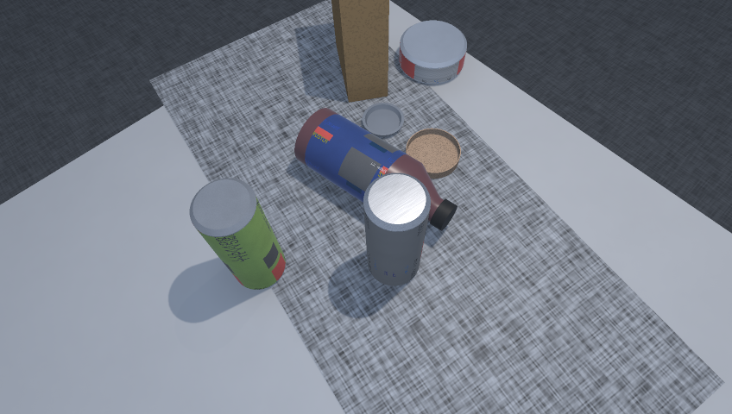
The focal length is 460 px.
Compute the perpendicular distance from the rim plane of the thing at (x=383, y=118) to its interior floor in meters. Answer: 0.006
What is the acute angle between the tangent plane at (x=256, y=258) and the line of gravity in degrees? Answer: 0
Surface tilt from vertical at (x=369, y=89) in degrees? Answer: 0
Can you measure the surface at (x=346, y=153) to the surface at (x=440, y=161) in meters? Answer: 0.124
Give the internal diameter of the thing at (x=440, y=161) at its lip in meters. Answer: 0.061
